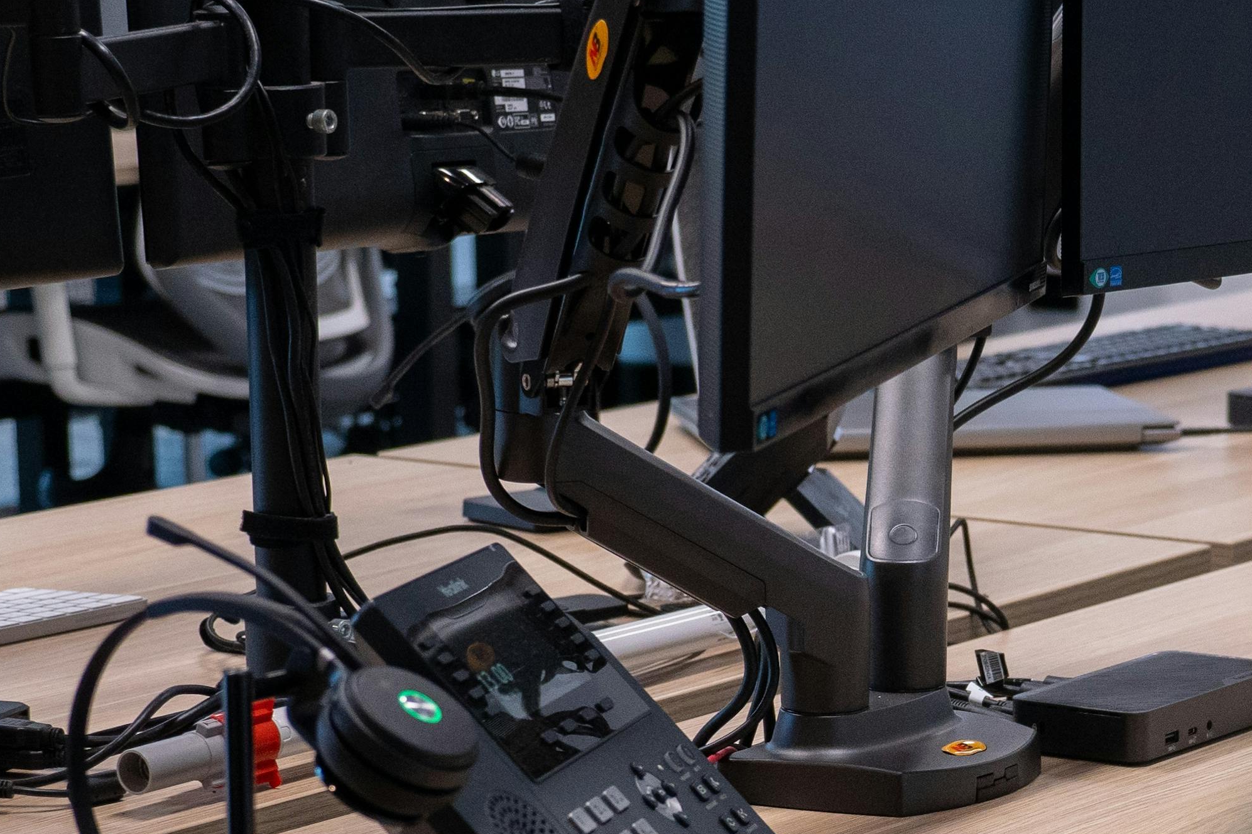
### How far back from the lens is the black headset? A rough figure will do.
149 cm

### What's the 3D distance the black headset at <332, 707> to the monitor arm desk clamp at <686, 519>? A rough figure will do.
36 cm

